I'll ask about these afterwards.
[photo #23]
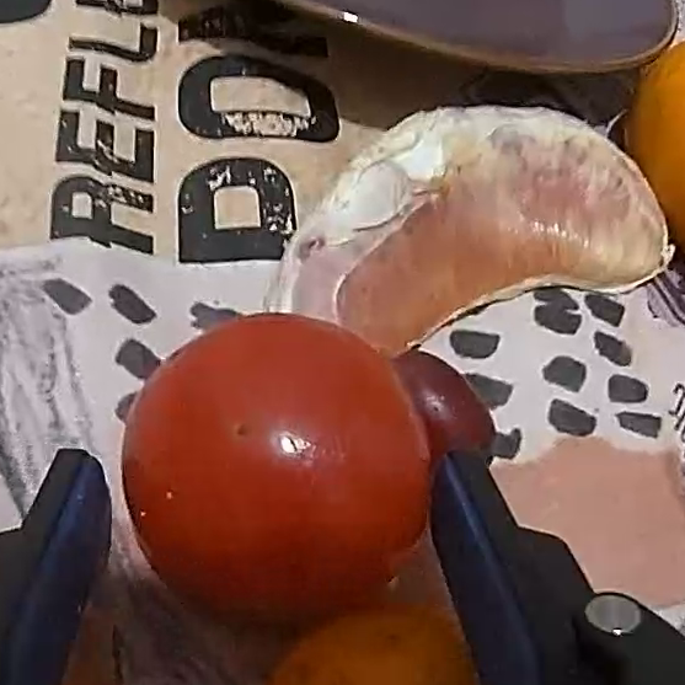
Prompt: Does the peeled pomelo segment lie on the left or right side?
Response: right

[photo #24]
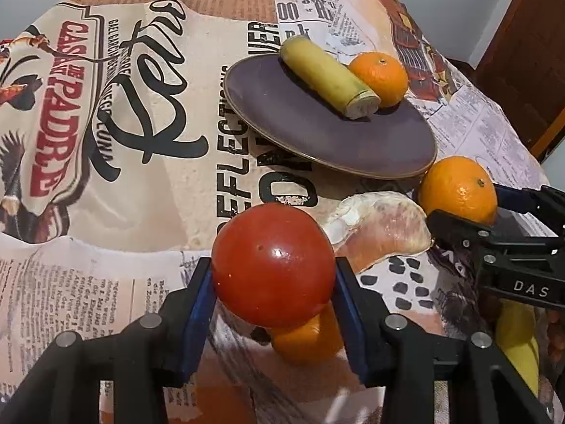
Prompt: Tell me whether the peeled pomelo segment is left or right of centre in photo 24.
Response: right

